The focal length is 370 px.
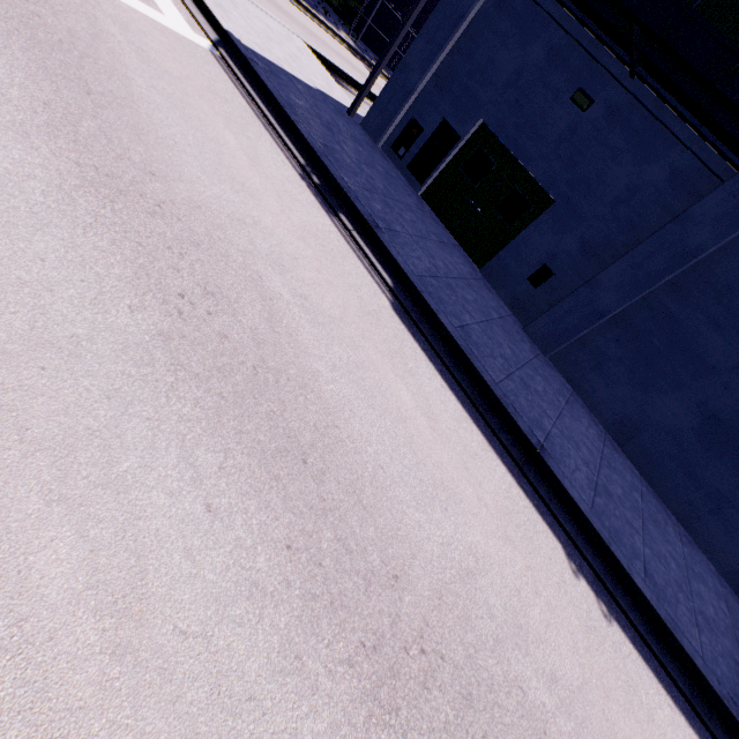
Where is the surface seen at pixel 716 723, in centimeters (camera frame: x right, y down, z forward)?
(478, 488, 509)

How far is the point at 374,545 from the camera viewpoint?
3289 millimetres

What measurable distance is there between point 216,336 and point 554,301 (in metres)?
8.67

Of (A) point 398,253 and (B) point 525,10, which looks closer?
(A) point 398,253

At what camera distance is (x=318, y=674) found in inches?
95.8

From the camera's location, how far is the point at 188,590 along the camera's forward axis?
2250 mm

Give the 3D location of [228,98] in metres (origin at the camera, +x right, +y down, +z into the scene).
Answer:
(-2.62, -5.01, 6.84)

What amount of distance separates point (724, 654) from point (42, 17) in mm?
13574

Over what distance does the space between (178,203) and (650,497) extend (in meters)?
10.8

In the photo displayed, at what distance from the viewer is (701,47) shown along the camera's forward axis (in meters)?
5.15

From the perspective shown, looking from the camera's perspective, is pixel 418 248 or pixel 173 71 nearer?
pixel 173 71

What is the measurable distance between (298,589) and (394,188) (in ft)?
31.2

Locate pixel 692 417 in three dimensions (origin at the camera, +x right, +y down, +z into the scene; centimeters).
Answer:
(723, 107, 827)

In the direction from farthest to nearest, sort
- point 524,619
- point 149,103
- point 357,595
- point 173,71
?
point 173,71, point 149,103, point 524,619, point 357,595

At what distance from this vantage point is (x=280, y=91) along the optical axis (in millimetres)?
8180

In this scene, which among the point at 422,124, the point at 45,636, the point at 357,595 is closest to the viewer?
the point at 45,636

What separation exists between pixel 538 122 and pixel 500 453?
818 centimetres

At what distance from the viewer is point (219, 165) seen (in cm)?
530

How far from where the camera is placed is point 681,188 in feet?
25.3

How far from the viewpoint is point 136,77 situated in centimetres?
523

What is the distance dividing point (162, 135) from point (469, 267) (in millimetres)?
7460

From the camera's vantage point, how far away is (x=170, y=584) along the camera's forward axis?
7.25 feet

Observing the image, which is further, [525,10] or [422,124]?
[422,124]
